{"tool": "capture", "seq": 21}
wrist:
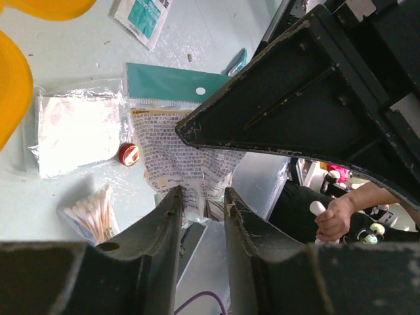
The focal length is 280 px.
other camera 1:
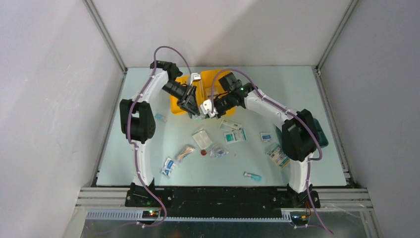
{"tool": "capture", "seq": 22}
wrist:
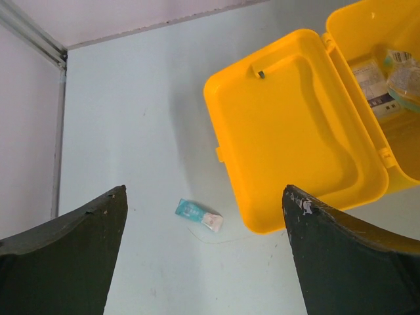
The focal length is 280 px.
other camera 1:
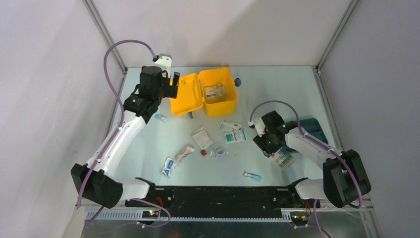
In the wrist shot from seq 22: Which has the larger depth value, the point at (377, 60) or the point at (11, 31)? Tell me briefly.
It's the point at (11, 31).
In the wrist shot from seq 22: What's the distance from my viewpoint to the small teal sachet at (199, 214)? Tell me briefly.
It's roughly 42.1 cm from the lens.
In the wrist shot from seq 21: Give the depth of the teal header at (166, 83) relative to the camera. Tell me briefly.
15.6 cm or so.
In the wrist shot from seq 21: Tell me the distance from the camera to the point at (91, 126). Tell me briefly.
26.6 cm from the camera.
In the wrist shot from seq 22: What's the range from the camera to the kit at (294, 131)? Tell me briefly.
Somewhere near 34.6 cm.
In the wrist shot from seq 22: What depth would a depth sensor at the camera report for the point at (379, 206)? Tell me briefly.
I'd estimate 37.9 cm.
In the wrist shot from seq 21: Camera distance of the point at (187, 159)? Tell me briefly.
The depth is 15.4 cm.
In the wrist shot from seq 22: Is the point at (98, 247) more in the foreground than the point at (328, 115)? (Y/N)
Y
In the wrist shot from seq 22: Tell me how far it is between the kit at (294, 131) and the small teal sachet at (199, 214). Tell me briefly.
Close to 18.3 cm.
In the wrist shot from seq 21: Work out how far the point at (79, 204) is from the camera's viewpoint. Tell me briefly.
The camera is 28.0 cm from the point at (79, 204).
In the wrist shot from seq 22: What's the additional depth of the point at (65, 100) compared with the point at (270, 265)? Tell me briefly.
Around 15.7 cm deeper.
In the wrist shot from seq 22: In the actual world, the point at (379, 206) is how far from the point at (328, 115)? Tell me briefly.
About 15.4 cm apart.
